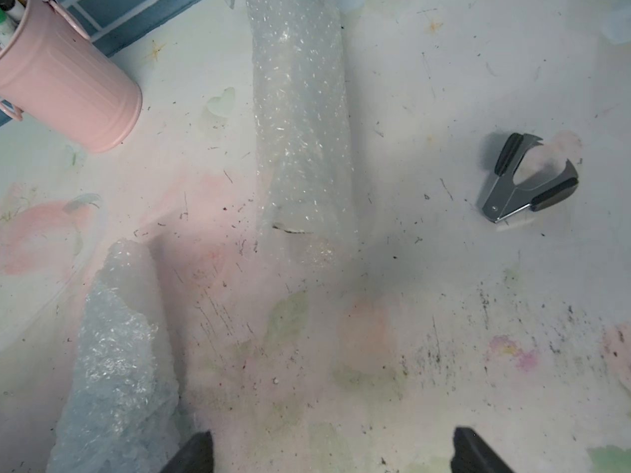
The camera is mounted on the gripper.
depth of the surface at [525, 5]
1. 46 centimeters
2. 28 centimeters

2. 28 centimeters

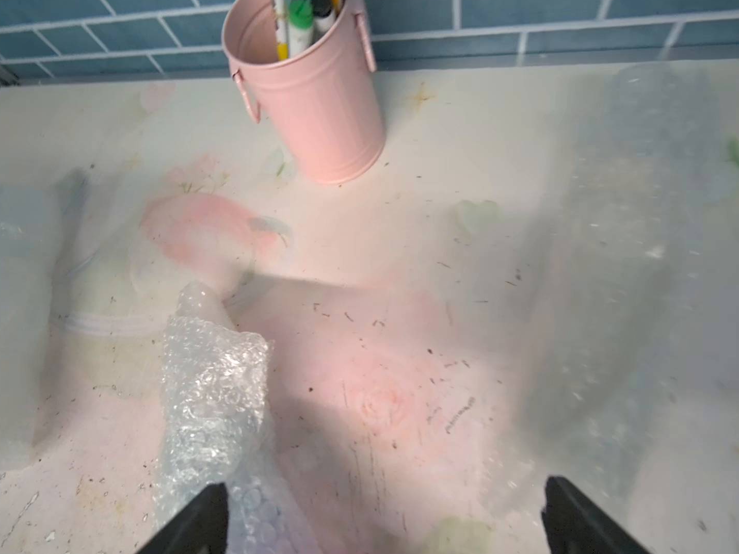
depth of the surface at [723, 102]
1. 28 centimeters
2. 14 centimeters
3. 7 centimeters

1. 28 centimeters

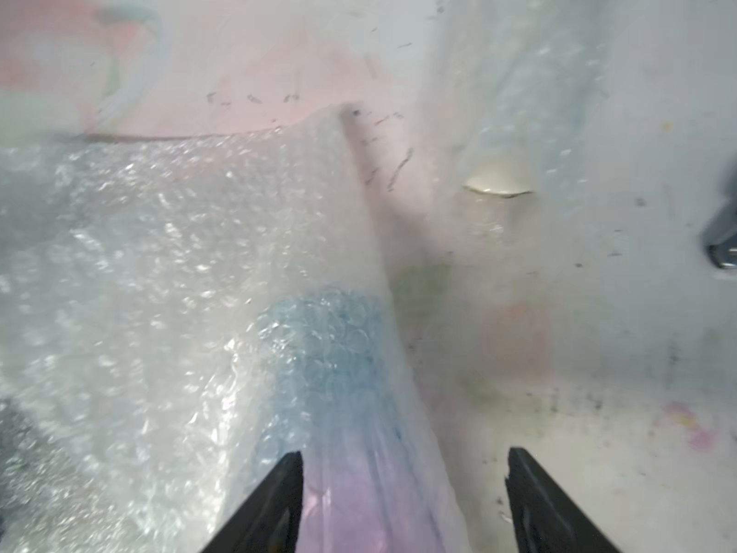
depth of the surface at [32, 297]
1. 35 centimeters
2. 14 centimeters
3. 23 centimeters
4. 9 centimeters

3. 23 centimeters

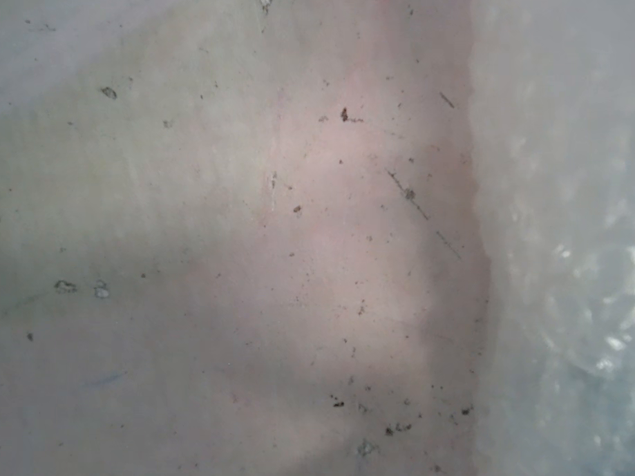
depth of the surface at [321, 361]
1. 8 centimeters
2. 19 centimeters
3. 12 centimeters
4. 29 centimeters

3. 12 centimeters

